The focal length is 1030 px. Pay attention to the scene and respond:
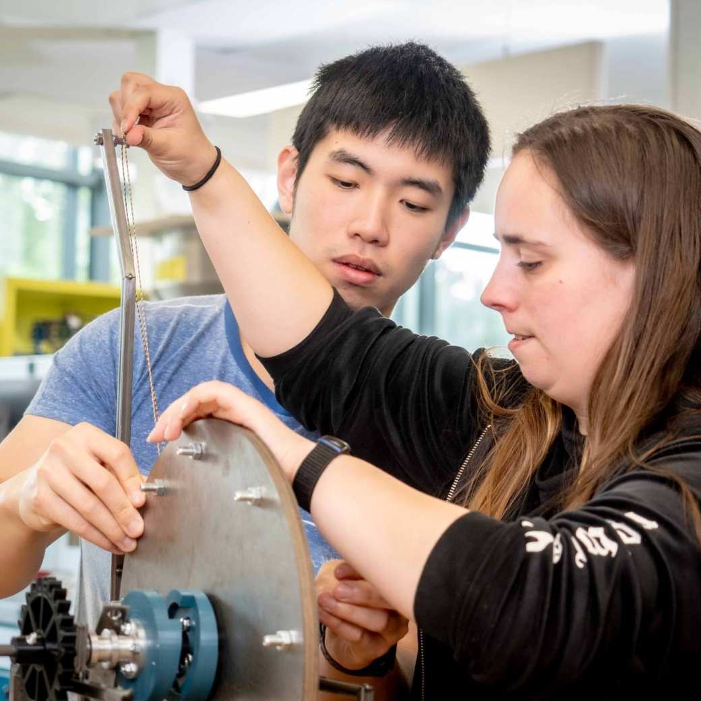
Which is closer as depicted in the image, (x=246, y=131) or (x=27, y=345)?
(x=27, y=345)

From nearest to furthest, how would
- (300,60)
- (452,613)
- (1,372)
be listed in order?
(452,613)
(1,372)
(300,60)

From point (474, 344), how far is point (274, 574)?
6.23 meters

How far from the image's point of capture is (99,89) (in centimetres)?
593

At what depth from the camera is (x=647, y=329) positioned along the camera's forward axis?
884mm

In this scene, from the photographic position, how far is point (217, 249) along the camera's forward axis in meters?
1.09

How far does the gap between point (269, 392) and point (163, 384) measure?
15cm

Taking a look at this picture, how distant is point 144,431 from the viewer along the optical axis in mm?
1307

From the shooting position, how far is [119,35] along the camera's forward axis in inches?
205

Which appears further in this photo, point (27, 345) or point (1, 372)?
point (27, 345)

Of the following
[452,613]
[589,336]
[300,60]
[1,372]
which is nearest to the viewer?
[452,613]

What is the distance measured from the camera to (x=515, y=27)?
16.9 feet

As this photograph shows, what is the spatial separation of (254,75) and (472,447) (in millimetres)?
5028

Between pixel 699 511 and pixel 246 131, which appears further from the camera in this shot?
pixel 246 131

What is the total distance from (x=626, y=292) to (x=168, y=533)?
44 centimetres

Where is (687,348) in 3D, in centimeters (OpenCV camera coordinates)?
(30, 0, 91)

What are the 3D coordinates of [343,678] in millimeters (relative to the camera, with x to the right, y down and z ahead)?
(-7, 305, 960)

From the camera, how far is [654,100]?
601 centimetres

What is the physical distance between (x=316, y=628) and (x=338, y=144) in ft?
2.98

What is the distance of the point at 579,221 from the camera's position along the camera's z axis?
89cm

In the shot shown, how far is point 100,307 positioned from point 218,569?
11.5 ft

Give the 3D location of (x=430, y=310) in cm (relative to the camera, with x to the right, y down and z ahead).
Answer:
(57, -28, 731)

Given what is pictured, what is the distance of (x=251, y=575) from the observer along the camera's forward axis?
28.3 inches
